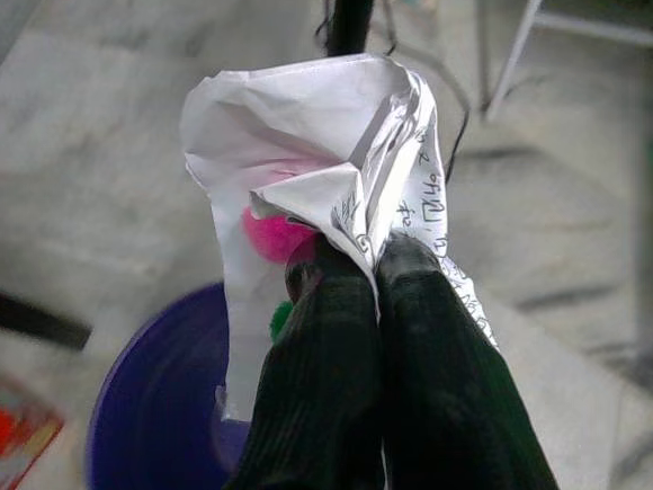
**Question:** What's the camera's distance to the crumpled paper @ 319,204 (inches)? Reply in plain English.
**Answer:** Measured from the camera, the crumpled paper @ 319,204 is 3.3 inches away.

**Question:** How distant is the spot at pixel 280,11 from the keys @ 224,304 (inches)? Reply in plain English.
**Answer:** I can't find the keys in this picture.

